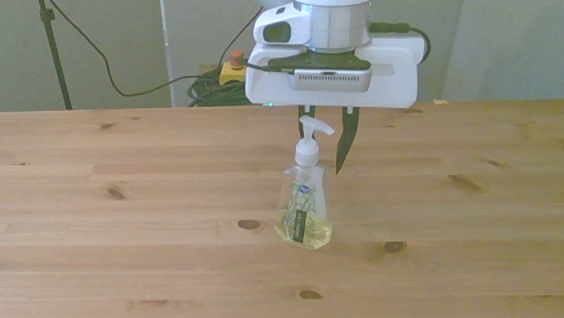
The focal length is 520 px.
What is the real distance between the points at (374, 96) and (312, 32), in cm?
11.0
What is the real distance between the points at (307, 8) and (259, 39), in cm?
6.3
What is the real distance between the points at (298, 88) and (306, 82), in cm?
1.2
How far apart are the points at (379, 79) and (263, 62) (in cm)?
13.2
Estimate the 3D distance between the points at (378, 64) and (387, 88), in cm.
3.0
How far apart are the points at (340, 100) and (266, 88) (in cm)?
8.8
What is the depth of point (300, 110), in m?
0.64
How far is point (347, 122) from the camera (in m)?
0.63
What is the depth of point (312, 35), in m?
0.56
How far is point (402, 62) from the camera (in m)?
0.58
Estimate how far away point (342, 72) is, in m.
0.60
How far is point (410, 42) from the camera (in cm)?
57.9
